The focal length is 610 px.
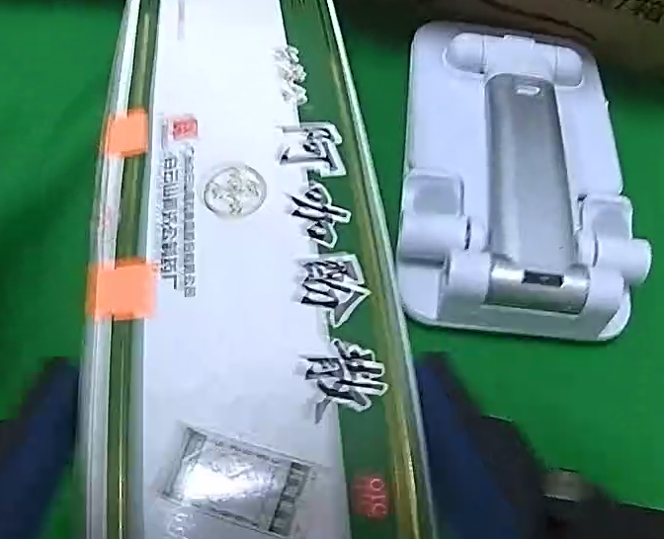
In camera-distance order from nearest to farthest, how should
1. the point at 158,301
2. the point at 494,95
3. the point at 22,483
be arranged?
the point at 22,483
the point at 158,301
the point at 494,95

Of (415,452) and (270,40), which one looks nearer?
(415,452)

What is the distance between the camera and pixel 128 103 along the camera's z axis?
0.449ft

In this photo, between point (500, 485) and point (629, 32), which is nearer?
point (500, 485)

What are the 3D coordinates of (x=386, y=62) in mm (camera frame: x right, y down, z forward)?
(18, -64, 182)

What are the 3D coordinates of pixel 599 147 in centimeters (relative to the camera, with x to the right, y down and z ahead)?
(7.6, -3.2, 15.6)

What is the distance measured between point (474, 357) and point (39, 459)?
104 millimetres

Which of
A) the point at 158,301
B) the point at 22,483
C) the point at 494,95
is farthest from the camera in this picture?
the point at 494,95

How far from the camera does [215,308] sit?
0.375 ft

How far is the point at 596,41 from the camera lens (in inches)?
6.84

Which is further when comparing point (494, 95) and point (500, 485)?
point (494, 95)

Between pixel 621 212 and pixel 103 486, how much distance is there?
136 millimetres

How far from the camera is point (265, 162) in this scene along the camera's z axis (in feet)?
0.422

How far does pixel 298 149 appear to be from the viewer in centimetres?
13.0

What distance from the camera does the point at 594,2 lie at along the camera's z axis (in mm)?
155

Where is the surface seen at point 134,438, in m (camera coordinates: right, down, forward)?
(-0.035, 0.031, 0.102)

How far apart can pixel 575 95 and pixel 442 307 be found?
77mm

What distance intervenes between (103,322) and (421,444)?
0.065 meters

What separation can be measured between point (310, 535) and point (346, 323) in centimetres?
4.0

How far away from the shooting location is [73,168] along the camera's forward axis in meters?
0.175

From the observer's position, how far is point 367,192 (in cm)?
12.6

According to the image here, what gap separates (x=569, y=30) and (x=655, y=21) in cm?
2.9

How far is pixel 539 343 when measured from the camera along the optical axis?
15.2 cm
